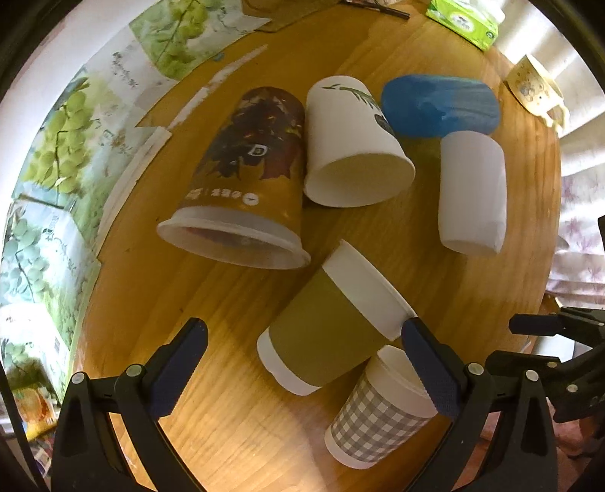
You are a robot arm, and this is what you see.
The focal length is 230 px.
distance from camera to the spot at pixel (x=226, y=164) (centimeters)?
roughly 10.5 centimeters
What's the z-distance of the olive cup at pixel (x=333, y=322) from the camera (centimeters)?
roughly 11.0 centimeters
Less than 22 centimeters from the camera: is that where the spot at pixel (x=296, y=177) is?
yes
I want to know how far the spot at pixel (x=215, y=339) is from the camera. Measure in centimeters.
roughly 16.7 centimeters
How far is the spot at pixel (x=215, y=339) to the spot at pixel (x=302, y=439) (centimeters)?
roughly 12.1 centimeters
